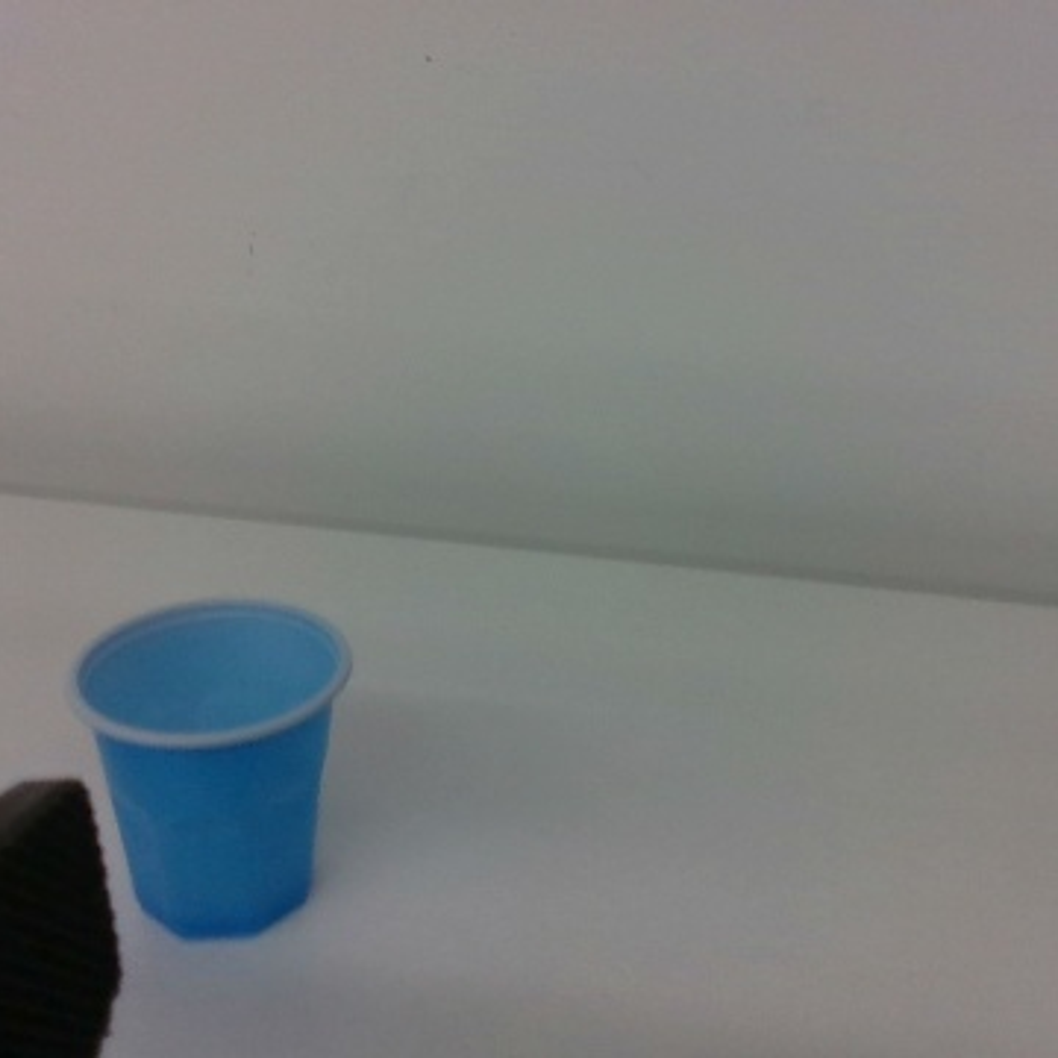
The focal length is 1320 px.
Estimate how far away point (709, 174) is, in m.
0.57
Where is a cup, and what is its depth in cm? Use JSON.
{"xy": [213, 677], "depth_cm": 38.8}
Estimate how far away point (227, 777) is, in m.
0.33
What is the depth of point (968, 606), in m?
0.58
